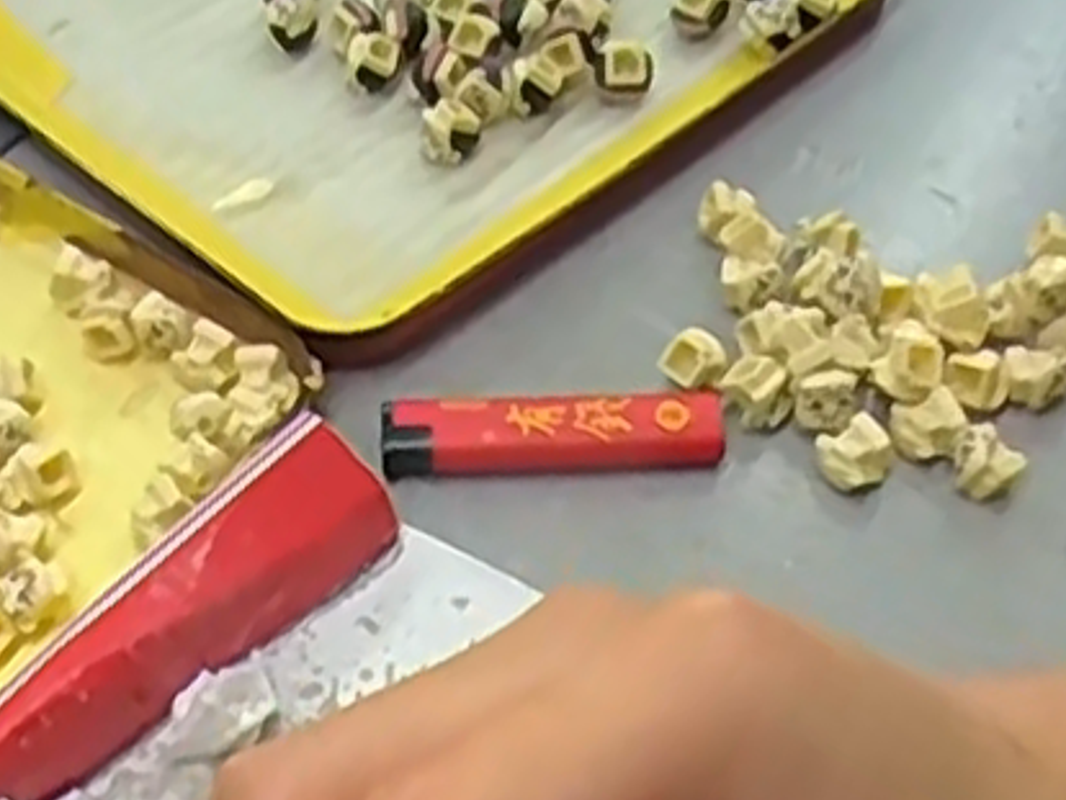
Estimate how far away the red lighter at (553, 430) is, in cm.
35.7
